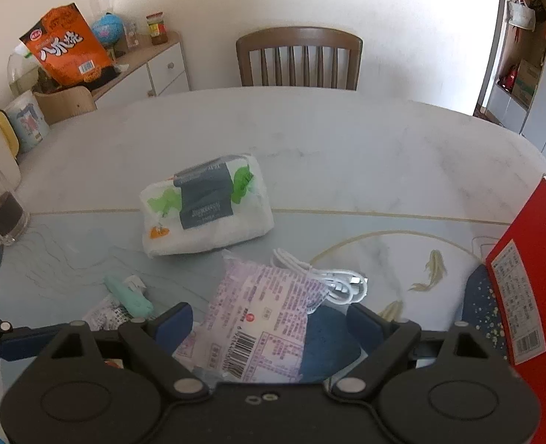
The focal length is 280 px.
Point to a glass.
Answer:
[3,218]

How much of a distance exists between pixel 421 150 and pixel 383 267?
20.1 cm

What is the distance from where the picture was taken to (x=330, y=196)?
26.4 centimetres

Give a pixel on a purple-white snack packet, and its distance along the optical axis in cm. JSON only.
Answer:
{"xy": [262, 315], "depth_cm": 14.8}

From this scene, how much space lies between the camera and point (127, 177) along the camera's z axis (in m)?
0.30

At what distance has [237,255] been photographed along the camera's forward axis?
22.2 centimetres

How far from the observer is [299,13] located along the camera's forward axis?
0.79 m

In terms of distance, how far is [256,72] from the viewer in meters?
0.90

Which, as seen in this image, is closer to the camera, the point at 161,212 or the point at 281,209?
the point at 161,212

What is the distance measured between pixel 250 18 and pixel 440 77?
783 mm

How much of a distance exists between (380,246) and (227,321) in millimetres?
144

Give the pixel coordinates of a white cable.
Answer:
(325, 278)

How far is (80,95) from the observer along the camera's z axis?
1.518 ft

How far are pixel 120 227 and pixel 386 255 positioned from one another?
253 mm

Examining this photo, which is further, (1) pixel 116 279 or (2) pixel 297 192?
(2) pixel 297 192

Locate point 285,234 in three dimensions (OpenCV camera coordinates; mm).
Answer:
(11, 10, 235)

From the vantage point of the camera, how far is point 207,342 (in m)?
0.14

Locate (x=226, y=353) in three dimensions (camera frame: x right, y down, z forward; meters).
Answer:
(-0.026, 0.072, 0.138)

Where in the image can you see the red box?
(525, 285)

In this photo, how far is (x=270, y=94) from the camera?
0.43 metres

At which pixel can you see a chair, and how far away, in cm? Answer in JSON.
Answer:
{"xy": [300, 38], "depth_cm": 80.9}

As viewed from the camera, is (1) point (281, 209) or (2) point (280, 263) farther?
(1) point (281, 209)
